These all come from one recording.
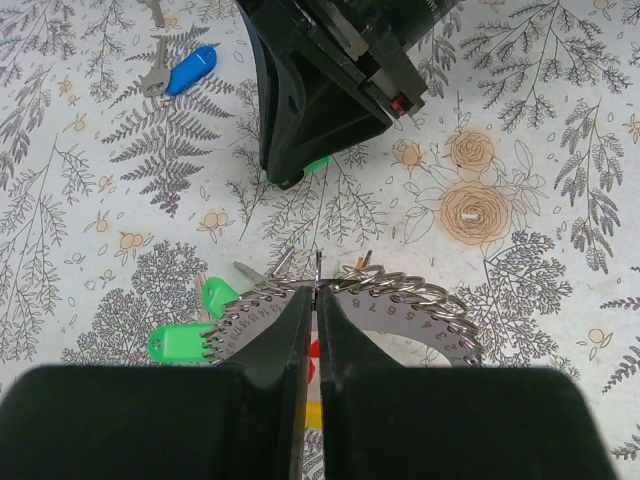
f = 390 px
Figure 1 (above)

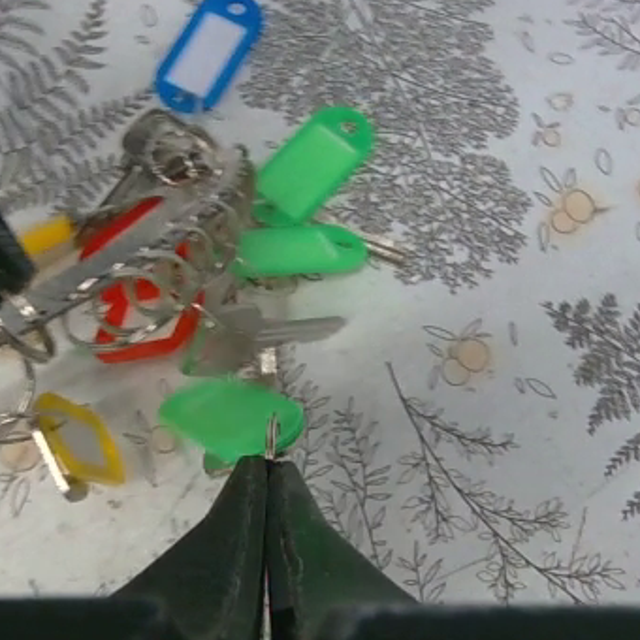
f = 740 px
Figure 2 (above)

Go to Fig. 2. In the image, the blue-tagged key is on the left.
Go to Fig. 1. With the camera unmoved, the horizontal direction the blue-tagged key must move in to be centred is right.
